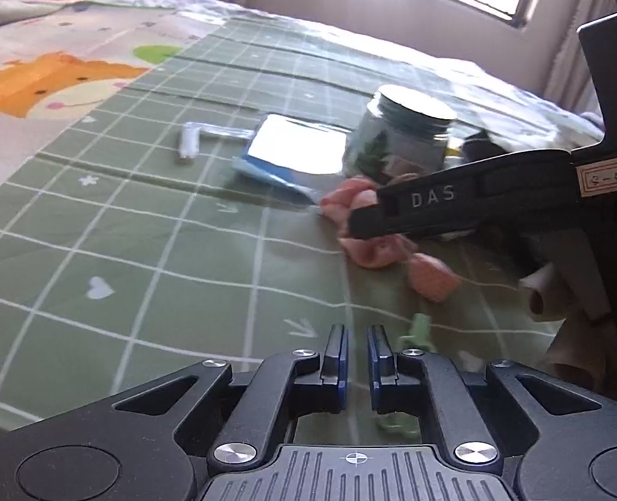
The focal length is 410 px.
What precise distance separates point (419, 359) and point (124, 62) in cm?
53.6

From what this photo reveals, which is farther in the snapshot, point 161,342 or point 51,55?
point 51,55

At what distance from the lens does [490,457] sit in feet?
0.185

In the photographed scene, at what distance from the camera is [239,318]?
0.619 ft

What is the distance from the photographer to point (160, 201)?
0.247 metres

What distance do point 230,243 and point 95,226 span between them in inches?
3.17

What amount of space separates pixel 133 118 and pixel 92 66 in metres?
0.188

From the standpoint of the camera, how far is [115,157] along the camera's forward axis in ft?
0.909

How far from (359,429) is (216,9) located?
3.774 feet

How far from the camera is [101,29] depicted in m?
0.604

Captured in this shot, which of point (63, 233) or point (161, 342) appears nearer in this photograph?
point (161, 342)

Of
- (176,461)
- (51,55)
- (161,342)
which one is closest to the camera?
(176,461)

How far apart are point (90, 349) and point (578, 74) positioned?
2522 millimetres

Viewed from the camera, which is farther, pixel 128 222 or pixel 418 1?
pixel 418 1

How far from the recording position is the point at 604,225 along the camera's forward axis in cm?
12.8

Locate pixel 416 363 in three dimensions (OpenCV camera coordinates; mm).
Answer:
(27, 29, 98)

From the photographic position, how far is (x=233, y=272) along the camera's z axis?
214 millimetres

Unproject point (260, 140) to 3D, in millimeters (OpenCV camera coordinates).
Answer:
(-40, -89, 323)

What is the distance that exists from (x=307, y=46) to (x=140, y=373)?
791 millimetres

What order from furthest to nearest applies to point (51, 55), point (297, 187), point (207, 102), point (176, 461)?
point (51, 55)
point (207, 102)
point (297, 187)
point (176, 461)

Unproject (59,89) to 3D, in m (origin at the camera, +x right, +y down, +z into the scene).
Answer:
(-0.274, -0.167, 0.357)

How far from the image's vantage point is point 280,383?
86 millimetres

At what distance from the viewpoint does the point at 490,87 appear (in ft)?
3.254
